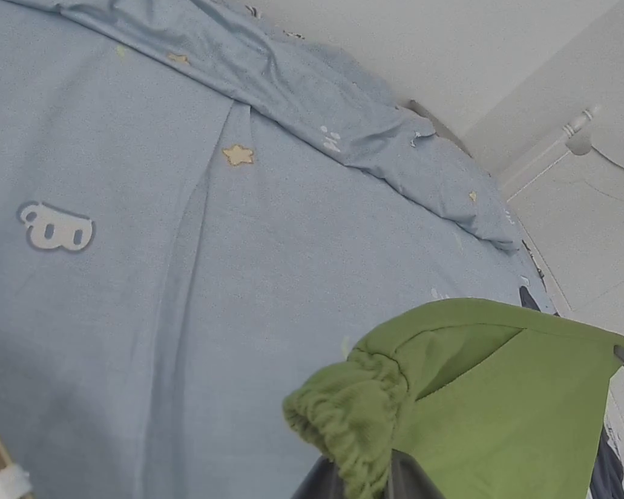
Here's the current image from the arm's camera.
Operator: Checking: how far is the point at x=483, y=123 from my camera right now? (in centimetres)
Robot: 149.1 cm
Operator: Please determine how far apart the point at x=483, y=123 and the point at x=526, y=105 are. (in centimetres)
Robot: 25.9 cm
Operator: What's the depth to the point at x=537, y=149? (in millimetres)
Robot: 1085 mm
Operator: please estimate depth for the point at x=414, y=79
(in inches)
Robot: 54.0 in
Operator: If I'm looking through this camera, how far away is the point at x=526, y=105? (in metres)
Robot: 1.264 m
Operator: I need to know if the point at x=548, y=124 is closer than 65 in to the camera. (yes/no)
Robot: yes
